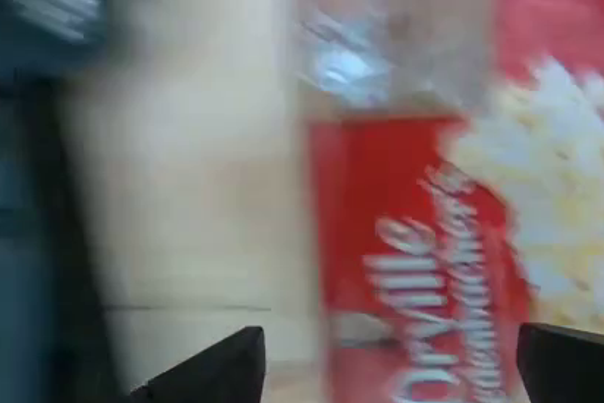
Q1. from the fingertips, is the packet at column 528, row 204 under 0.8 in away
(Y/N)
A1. N

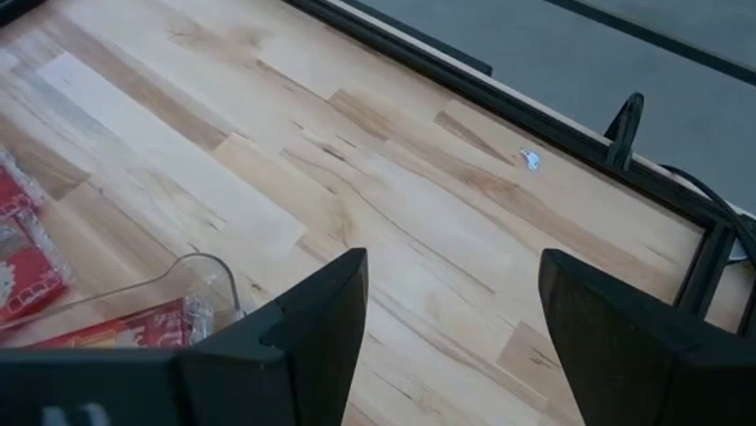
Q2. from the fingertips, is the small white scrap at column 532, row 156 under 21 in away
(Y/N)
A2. Y

